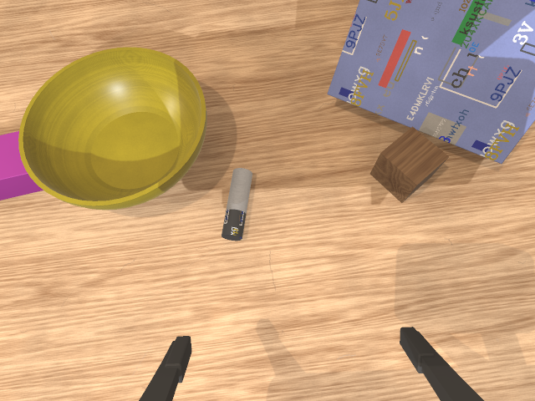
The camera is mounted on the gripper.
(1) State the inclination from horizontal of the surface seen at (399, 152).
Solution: 0°.
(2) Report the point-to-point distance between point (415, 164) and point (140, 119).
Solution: 20.6 cm.
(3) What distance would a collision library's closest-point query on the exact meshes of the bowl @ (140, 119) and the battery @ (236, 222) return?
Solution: 2.8 cm.
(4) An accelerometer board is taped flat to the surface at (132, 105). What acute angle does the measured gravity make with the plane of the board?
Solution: 53°.
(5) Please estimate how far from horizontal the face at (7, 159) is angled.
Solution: 0°.
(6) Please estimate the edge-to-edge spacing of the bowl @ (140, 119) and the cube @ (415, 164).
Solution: 11.6 cm.
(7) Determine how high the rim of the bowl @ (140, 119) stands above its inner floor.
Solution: 3.9 cm.
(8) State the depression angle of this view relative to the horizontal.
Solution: 68°.
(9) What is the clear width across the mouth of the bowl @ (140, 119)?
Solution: 11.7 cm.
